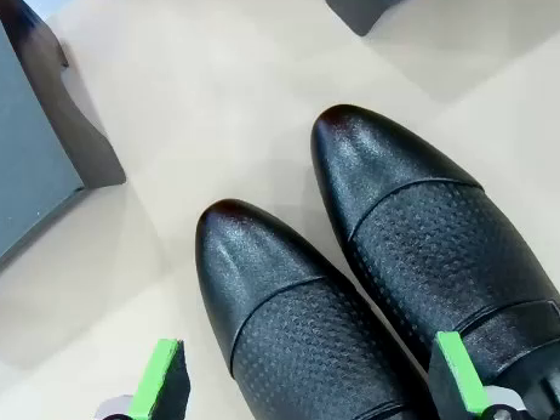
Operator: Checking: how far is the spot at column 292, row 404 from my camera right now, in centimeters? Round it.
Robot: Roughly 18cm.
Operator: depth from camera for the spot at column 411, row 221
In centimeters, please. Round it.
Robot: Looks like 20cm.
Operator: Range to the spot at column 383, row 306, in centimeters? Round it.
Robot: It's 20cm away.
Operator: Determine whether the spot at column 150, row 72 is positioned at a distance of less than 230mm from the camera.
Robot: no
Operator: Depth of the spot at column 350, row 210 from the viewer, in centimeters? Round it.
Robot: About 21cm from the camera.
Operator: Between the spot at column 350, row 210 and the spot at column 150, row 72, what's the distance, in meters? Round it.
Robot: Somewhere around 0.18m.
